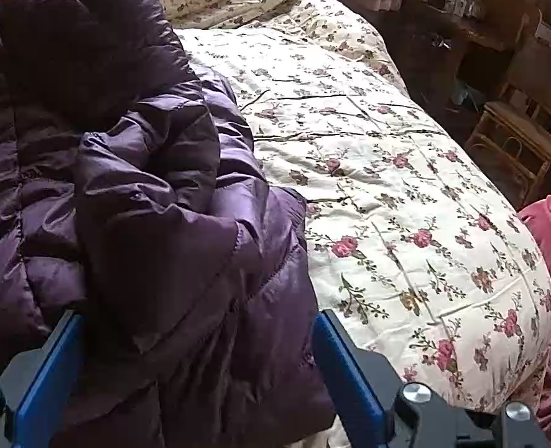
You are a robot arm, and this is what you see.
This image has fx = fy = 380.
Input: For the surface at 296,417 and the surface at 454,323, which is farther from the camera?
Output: the surface at 454,323
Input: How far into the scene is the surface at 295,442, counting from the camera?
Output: 19.8 cm
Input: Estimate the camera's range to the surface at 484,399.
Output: 25.8 cm
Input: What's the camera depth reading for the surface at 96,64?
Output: 16.5 cm
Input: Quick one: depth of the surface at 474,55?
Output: 143.2 cm
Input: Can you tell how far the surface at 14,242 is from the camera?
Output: 12.0 cm
